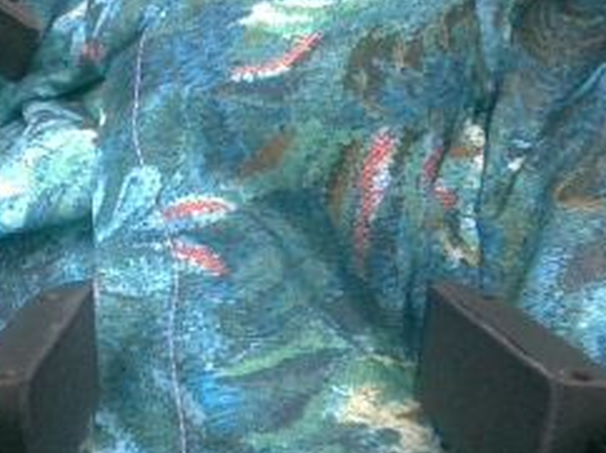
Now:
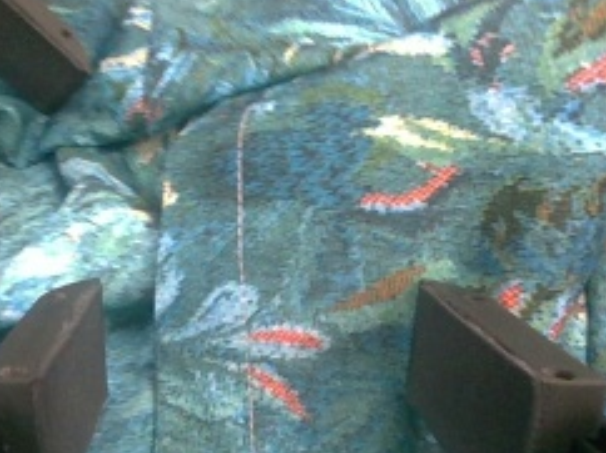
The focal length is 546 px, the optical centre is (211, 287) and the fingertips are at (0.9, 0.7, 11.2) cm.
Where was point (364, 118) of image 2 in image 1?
[239, 11]
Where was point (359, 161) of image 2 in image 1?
[233, 45]
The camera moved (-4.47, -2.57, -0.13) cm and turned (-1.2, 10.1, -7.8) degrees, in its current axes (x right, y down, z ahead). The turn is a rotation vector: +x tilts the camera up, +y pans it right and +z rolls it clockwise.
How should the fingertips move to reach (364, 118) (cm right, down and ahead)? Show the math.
In image 1: (239, 11)
Lens distortion: small
With the camera's turn undone = (239, 11) rotated by (1.2, -10.1, 7.8) degrees = (181, -4)
Parallax in x = 181 - 364 = -183 px
Pixels from centre = 181 - 211 = -30 px
Depth = (focal length × move right - pixels from centre × move ahead) / parallax = (546 × (-4.47) - (-30) × (-0.13)) / (-183) = (-2440.62 - 3.9) / (-183) = -2444.52 / (-183) = 13.4 cm
Right of the camera = (x - centre x) × depth / focal length = (364 - 211) × 13.4 / 546 = 3.8 cm
Down from the camera = (y - centre y) × depth / focal length = (118 - 287) × 13.4 / 546 = -4.1 cm
From the fingertips = (right, down, depth) - fingertips = (3.8, -4.1, 13.4) - (0.9, 0.7, 11.2) = (2.9, -4.8, 2.2) cm
Between the fingers? no
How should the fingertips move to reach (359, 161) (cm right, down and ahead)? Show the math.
In image 1: (233, 45)
Lens distortion: small
With the camera's turn undone = (233, 45) rotated by (1.2, -10.1, 7.8) degrees = (170, 29)
Parallax in x = 170 - 359 = -189 px
Pixels from centre = 170 - 211 = -41 px
Depth = (focal length × move right - pixels from centre × move ahead) / parallax = (546 × (-4.47) - (-41) × (-0.13)) / (-189) = (-2440.62 - 5.33) / (-189) = -2445.95 / (-189) = 12.9 cm
Right of the camera = (x - centre x) × depth / focal length = (359 - 211) × 12.9 / 546 = 3.5 cm
Down from the camera = (y - centre y) × depth / focal length = (161 - 287) × 12.9 / 546 = -3.0 cm
From the fingertips = (right, down, depth) - fingertips = (3.5, -3.0, 12.9) - (0.9, 0.7, 11.2) = (2.6, -3.7, 1.7) cm
Between the fingers? no
